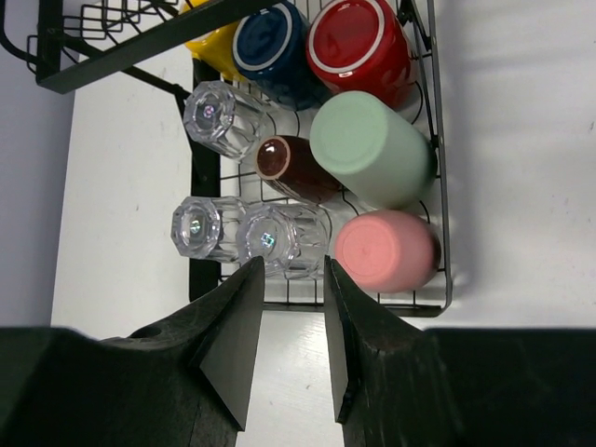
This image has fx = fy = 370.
(1) Is the distance from the camera to the green tumbler near <368, 150> smaller than the distance from the camera to the red mug near <358, 47>? True or false?
Solution: True
(2) Pixel <335, 113> to the green tumbler near <368, 150>, how far? I need it in m. Round it. Number only.
Solution: 0.04
(3) Would you say pixel <201, 325> or the pink tumbler near <382, 250> is farther from the camera?
Solution: pink tumbler near <382, 250>
(4) For the log: distance between the red mug near <358, 47> and the pink tumbler near <382, 250>? I need it in m. Round it. Number only.
Solution: 0.17
(5) How far away from the viewer does pixel <334, 117> sit? I need it in m. Round it. Number only.
Solution: 0.26
(6) I need to know which is nearer the camera, pixel <112, 168> or pixel <335, 113>.
Solution: pixel <335, 113>
(7) Which is closer to where the photo was taken from, pixel <182, 378> or pixel <324, 349>?
Solution: pixel <182, 378>
